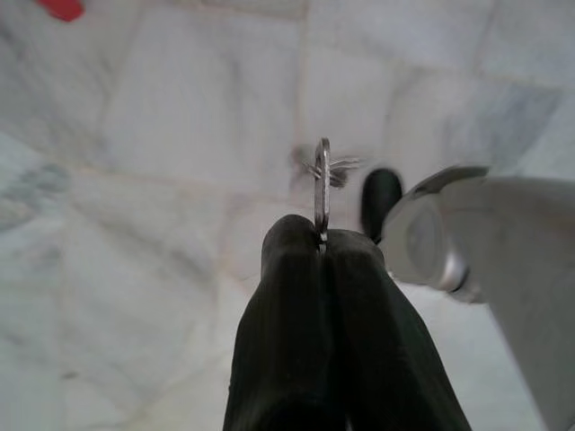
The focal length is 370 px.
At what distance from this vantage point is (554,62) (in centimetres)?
57.8

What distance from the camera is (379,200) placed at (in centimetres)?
60.2

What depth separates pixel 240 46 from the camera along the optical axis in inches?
24.23

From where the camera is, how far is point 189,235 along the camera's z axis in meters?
0.675

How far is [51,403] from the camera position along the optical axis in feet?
2.638

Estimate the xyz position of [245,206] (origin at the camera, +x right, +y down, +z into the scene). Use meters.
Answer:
(-0.080, -0.015, 0.652)

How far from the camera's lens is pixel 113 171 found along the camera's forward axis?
66.9 centimetres

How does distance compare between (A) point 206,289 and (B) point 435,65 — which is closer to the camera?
(B) point 435,65

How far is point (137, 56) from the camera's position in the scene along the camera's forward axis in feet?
2.074

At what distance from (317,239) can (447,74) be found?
0.614 meters

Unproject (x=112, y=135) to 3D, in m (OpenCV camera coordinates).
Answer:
(-0.321, -0.144, 0.657)

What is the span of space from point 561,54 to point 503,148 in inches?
6.48

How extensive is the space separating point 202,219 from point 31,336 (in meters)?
0.479

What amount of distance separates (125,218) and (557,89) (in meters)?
0.771

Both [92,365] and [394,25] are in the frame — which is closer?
[394,25]

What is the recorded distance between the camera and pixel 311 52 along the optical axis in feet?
1.995

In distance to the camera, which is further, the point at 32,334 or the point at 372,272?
the point at 32,334
